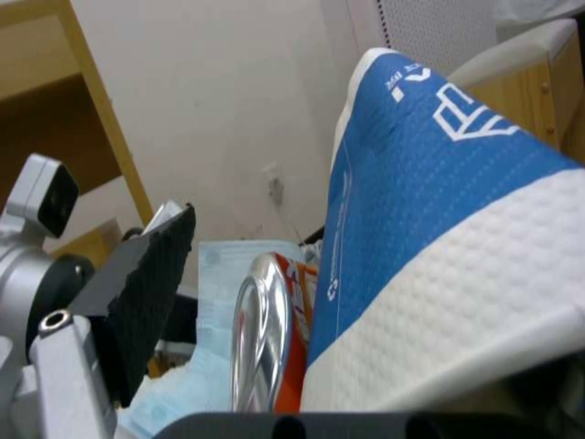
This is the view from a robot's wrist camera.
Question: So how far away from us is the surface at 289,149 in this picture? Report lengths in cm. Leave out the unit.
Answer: 144.8

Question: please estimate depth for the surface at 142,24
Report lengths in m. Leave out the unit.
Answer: 1.146

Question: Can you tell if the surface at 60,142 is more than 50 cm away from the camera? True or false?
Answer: true

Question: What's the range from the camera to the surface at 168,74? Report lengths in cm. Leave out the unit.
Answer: 119.9

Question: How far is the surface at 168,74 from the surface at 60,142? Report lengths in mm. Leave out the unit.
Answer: 592

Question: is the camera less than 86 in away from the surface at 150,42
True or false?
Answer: true

